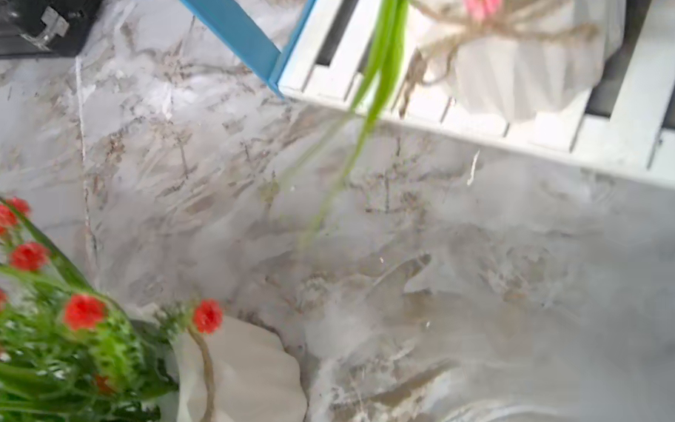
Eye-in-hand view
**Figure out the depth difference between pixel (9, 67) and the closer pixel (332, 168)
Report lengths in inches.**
9.6 inches

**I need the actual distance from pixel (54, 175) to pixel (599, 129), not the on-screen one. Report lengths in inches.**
16.5 inches

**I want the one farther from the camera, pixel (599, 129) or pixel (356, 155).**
pixel (356, 155)

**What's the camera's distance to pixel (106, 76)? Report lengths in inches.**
17.6 inches

